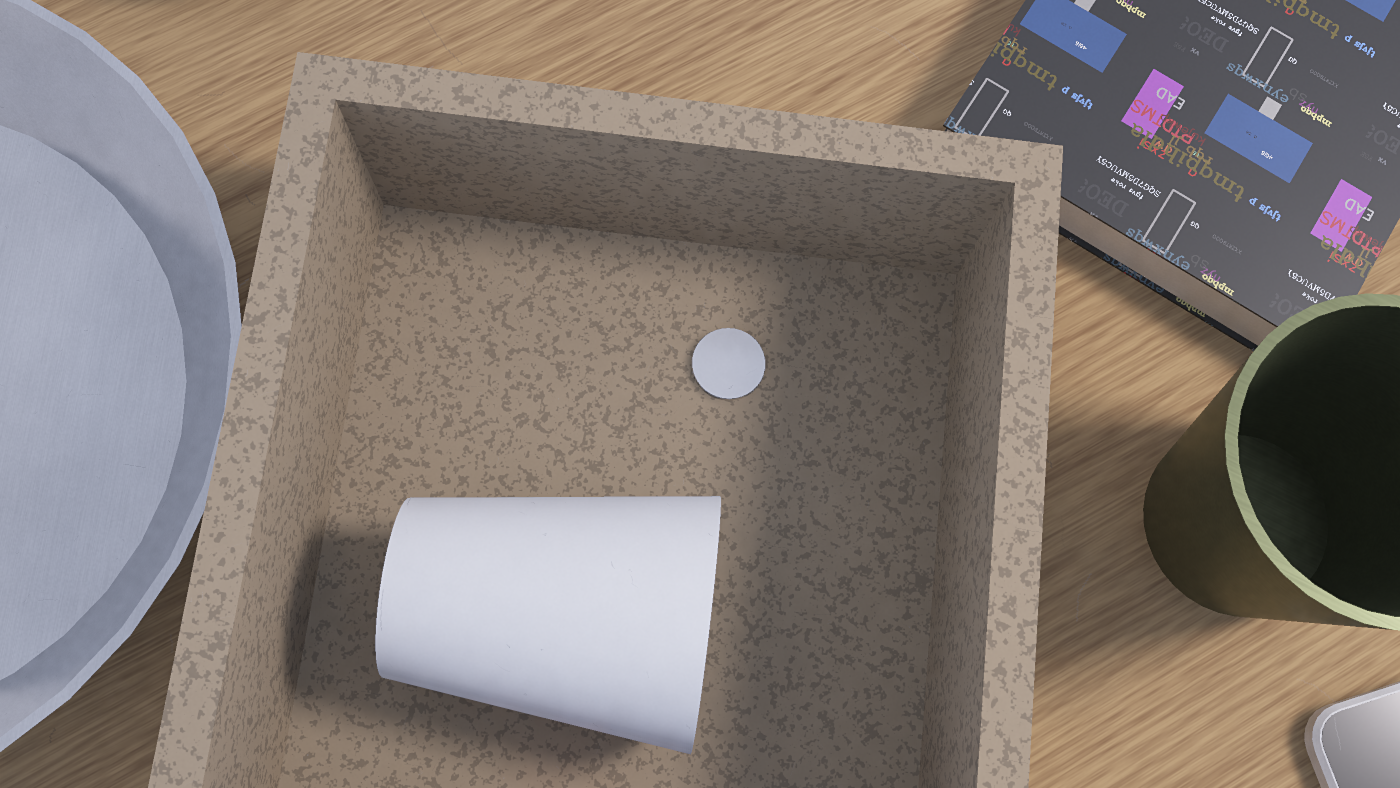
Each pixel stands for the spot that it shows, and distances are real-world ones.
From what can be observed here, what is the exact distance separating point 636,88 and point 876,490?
0.148 metres

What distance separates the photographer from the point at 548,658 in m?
0.350

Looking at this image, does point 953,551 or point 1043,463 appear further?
point 953,551

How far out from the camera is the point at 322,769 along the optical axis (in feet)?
1.302

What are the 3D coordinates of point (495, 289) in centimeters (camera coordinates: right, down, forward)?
(-6.2, -3.2, 43.3)

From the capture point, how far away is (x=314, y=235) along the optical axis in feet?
1.196

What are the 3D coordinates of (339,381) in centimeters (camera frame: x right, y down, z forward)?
(-10.3, -0.4, 40.9)

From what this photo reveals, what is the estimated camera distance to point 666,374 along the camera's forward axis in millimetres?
429

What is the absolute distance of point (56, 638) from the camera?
15.81 inches

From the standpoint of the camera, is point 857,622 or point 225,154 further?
point 225,154

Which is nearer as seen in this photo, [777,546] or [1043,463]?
[1043,463]

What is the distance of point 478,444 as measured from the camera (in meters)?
0.421

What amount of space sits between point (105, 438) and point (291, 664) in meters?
0.089

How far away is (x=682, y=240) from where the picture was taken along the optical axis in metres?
0.439

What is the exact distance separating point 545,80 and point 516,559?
0.172m

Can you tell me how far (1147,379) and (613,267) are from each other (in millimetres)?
166

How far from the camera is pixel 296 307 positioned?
1.167 feet
